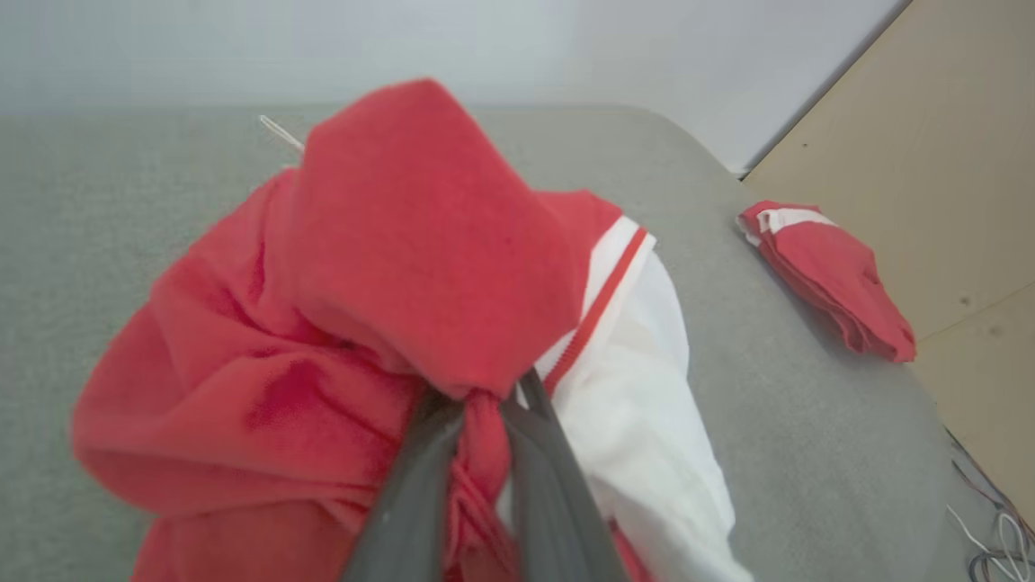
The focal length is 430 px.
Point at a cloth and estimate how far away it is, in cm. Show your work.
Pixel: (822, 259)
Edge pixels: (767, 202), (914, 356)
Size in pixels = √((914 - 767)² + (356 - 202)²) = 213 px
Real size ≈ 17.0 cm
Distance = focal length × real size / size in pixels = 430 × 17.0 / 213 = 34.3 cm
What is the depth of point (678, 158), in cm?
45.2
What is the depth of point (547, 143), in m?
0.366
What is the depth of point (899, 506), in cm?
28.6
